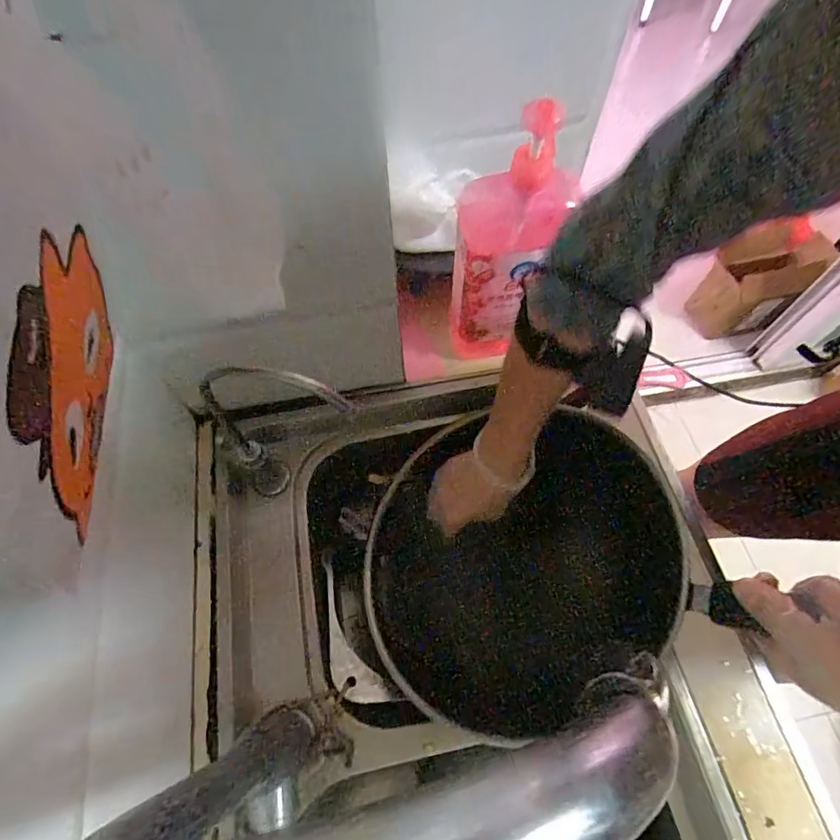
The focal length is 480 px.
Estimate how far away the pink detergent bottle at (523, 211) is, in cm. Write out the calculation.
Edges: (561, 112), (452, 339)
Real span ≈ 25.5 cm
Span in pixels = sqrt((561 - 452)^2 + (339 - 112)^2) = 252 px
Depth = focal length * real span / span in pixels = 480 * 25.5 / 252 = 48.6 cm
